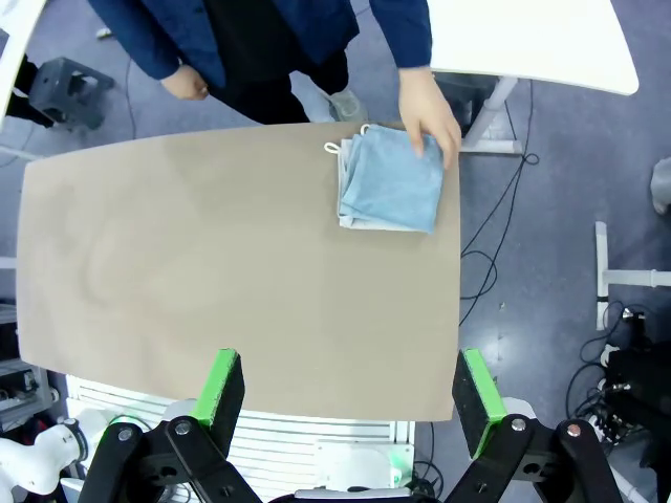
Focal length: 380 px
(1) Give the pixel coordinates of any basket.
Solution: basket not found
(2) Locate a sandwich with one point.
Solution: not in frame
(3) Pixel (x=139, y=407) — depth? Use cm. No need to be exact. Just the number.
Solution: 92
(4) How far is the towels at (x=390, y=187) located from pixel (x=160, y=234)? Use cm. No need to be exact. Just the number.
Solution: 50
